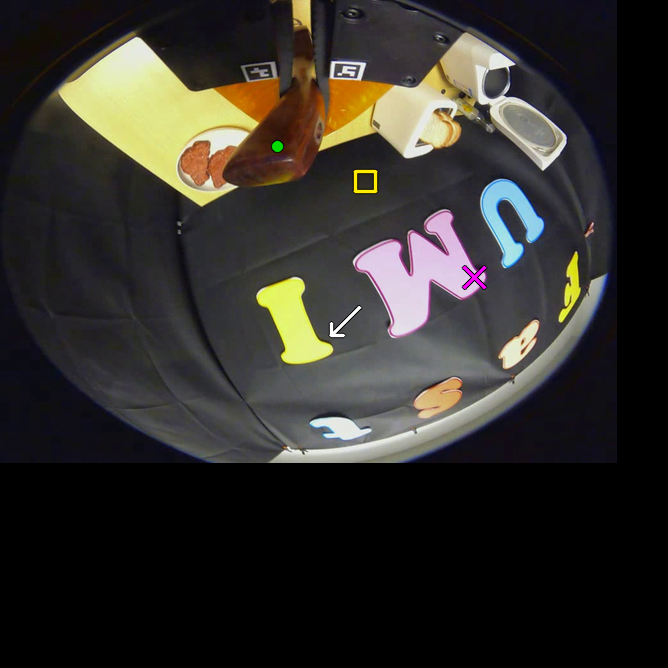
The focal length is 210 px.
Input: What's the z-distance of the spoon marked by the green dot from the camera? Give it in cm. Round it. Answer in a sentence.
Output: The photo places the spoon marked by the green dot at a depth of 6cm.
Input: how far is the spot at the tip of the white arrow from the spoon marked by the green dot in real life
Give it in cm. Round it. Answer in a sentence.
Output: The vector from the spoon marked by the green dot to the spot at the tip of the white arrow has a length of 59cm.
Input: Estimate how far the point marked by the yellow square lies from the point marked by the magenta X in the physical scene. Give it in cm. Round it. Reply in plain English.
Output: Straight-line distance, the point marked by the magenta X to the point marked by the yellow square: 49cm.
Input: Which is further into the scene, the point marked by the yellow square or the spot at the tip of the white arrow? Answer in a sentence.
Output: Of the pair the point marked by the yellow square and the spot at the tip of the white arrow, the one farther out is the point marked by the yellow square.
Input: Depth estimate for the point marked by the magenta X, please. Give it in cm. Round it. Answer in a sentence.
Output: From where the picture was taken, the point marked by the magenta X is about 45cm away.
